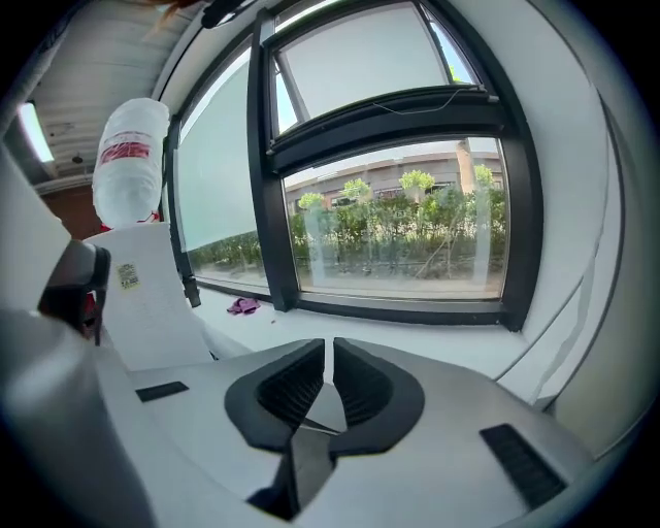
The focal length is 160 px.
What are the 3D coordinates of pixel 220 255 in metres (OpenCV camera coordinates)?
(-0.859, -0.034, 1.096)

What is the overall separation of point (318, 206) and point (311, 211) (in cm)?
3.8

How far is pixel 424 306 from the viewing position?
0.480 m

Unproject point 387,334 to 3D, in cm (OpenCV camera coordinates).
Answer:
(19.3, 24.5, 45.7)

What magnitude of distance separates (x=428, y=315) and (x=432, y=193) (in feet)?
1.352

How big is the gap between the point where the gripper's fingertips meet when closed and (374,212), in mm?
534

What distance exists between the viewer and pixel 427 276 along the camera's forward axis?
0.526 metres

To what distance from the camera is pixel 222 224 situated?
968mm

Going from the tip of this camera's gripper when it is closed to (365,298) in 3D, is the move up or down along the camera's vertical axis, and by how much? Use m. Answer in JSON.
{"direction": "down", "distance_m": 0.106}

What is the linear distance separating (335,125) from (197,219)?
142.9 centimetres

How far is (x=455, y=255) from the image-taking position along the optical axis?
46.2cm

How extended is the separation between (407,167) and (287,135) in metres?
0.469

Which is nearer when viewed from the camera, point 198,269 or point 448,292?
point 448,292

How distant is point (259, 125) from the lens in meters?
0.515

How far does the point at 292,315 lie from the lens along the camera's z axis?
656mm

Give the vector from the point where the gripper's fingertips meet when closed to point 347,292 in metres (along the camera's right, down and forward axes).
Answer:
(0.093, 0.094, 0.573)

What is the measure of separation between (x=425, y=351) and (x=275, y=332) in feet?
1.670

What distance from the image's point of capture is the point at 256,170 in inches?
22.42

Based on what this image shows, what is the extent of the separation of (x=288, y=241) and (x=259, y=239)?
13.2 cm

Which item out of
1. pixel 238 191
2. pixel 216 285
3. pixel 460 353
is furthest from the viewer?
pixel 216 285

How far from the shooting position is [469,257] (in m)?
0.438

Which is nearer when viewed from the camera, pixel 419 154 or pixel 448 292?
pixel 419 154

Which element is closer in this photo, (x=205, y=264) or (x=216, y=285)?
(x=216, y=285)

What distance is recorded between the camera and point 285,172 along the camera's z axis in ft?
2.031

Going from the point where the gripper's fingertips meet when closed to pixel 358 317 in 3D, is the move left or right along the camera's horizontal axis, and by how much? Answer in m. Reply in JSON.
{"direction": "right", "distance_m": 0.125}

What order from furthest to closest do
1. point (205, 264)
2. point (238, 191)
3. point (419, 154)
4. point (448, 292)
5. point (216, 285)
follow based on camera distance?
point (205, 264), point (216, 285), point (238, 191), point (448, 292), point (419, 154)

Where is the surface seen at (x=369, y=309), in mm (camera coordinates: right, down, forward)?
(155, 186, 547)
